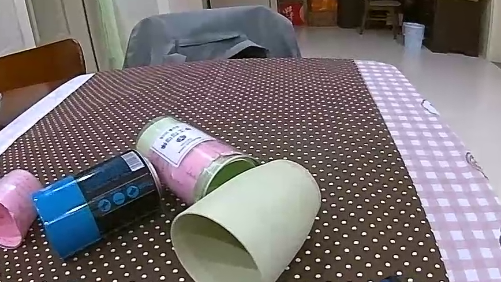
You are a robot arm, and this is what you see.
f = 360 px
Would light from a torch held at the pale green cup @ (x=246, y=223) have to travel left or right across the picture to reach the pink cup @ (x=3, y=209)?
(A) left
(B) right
(A)
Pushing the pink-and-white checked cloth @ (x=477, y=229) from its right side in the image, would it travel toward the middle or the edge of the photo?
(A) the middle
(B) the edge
(A)
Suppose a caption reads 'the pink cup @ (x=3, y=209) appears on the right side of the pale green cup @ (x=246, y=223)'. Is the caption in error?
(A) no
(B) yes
(B)
